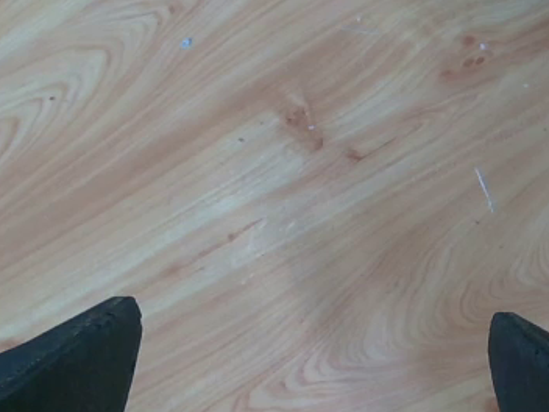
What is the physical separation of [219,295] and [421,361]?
11.0cm

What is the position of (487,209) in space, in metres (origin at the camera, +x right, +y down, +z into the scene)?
(0.102, 0.002, 0.287)

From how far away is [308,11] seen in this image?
32.0 cm

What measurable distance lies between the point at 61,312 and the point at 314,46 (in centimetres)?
20.3

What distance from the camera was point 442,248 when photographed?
0.956ft

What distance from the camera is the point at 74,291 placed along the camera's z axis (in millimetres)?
347

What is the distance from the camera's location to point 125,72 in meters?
0.35

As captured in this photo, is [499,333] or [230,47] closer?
[499,333]

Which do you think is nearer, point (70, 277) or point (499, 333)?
point (499, 333)

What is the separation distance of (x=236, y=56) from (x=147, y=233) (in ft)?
0.35

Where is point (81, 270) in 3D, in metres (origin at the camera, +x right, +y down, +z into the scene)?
(-0.108, 0.037, 0.347)

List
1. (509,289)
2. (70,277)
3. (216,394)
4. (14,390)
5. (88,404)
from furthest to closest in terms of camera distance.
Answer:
(70,277), (216,394), (509,289), (88,404), (14,390)

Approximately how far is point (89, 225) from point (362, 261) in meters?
0.15

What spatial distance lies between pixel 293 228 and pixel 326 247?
2.0cm

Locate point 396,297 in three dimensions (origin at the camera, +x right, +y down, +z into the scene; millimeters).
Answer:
(60, 45, 296)

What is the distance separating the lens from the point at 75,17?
1.181ft

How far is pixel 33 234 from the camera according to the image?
0.36 metres

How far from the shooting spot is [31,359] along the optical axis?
0.341 feet

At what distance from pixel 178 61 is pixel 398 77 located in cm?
12.0

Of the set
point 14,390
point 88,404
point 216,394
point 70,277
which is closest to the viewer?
point 14,390

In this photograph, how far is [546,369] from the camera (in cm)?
10.7

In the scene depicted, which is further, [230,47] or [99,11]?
[99,11]

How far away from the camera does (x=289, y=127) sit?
31.9 centimetres
